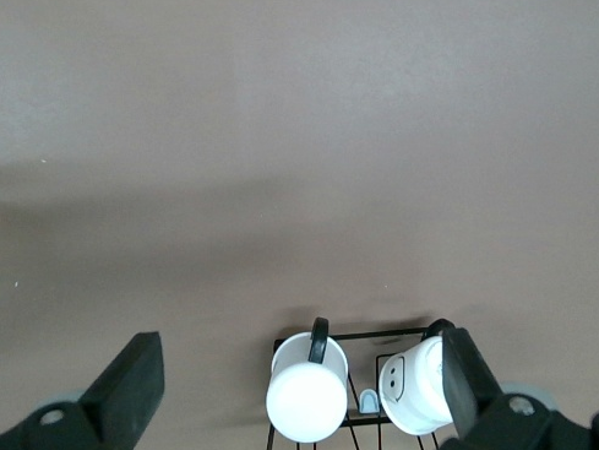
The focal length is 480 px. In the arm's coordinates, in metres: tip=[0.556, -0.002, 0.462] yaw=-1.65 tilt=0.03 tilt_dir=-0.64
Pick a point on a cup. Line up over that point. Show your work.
Cup: at (309, 392)
Where the gripper would land: (318, 178)
Offset right in the picture ~ -0.010 m
Offset up in the picture ~ -0.209 m
Picture right, in the arm's axes = (cos(yaw), sin(yaw)) = (cos(-1.65), sin(-1.65)) = (-0.079, -0.997)
Picture up, in the arm's axes = (-sin(yaw), cos(yaw)) = (0.997, -0.079)
Move = offset right * picture right + offset up * picture up = -0.010 * (-0.079, -0.997) + (-0.209) * (0.997, -0.079) = (-0.208, 0.026) m
Goal = tip + move = (0.556, -0.002) + (-0.208, 0.026) = (0.348, 0.024) m
Distance to move = sqrt((-0.208)**2 + 0.026**2) = 0.210 m
Lined up before moving (within 0.02 m)? 0.210 >= 0.02, so no
